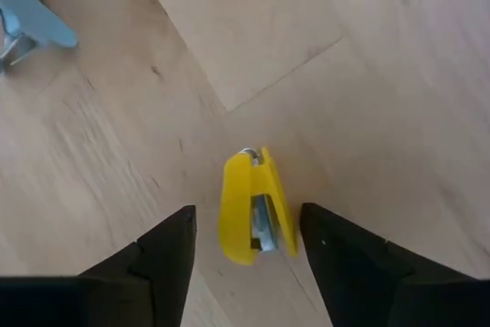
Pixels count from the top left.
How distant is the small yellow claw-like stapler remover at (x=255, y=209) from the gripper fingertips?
Around 0.7 centimeters

